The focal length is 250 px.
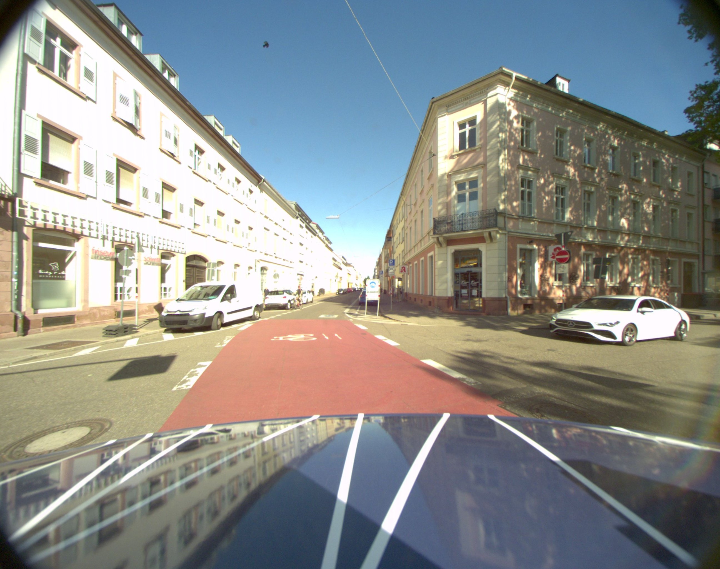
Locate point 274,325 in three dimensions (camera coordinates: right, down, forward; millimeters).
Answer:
(-3893, 1717, 11285)

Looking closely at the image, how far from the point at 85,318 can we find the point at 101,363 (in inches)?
232

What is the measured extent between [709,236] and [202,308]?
36.6 m

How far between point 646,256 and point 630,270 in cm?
224

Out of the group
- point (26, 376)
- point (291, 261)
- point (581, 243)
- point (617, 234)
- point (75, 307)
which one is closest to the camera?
point (26, 376)

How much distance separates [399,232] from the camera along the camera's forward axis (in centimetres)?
3466

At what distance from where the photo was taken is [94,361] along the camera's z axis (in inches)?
242

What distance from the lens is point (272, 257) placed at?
92.6 ft

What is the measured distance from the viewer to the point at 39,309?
860 cm

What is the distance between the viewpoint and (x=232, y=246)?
20.0 metres

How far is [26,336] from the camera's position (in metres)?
7.99

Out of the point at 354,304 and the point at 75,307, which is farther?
the point at 354,304

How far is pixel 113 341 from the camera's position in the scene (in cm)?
807

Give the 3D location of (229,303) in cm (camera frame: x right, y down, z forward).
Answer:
(-518, 62, 992)

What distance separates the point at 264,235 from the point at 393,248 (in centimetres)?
2475

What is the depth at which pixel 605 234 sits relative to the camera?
1581 cm

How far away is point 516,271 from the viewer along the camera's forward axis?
13.1 m

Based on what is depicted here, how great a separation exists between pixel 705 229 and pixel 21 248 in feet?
134

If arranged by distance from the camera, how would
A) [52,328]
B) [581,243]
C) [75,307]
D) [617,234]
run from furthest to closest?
[617,234] → [581,243] → [75,307] → [52,328]

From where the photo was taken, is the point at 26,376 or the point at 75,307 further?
the point at 75,307

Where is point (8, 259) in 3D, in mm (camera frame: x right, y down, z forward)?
(-10545, -817, 7546)

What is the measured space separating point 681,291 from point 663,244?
436 centimetres

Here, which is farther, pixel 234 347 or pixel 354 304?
pixel 354 304
